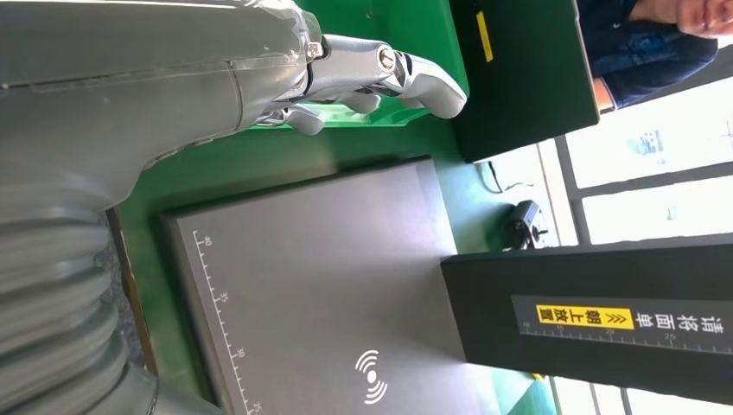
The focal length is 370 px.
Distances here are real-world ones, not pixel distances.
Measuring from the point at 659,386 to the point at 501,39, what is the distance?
0.421m

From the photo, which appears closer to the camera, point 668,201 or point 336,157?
point 336,157

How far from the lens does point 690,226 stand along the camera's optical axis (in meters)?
2.401

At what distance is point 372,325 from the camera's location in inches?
14.45

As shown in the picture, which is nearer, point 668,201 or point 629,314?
point 629,314

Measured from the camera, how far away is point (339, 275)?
35.0cm

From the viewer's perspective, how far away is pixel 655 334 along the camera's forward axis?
0.318 metres

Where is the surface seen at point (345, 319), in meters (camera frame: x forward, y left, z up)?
(0.345, 0.020, -0.106)

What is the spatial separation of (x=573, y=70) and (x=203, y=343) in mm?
454

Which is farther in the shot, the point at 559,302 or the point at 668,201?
the point at 668,201

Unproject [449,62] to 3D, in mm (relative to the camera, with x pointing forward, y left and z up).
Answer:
(442, -98, 169)

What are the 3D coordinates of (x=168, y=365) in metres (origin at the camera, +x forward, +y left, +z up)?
(0.268, 0.144, -0.116)

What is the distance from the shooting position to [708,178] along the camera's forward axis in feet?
7.630

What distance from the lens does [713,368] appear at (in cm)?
29.7

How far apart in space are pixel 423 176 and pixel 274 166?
19.7 cm

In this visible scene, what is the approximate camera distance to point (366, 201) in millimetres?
394

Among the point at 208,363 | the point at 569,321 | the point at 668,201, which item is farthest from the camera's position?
the point at 668,201

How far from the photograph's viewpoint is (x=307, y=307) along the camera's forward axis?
32.0 cm

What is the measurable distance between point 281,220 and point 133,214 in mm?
109

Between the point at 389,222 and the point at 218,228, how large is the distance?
0.190 m

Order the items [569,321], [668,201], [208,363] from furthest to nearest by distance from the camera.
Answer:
[668,201]
[569,321]
[208,363]

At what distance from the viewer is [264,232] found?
306 millimetres

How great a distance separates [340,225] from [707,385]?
13.16 inches
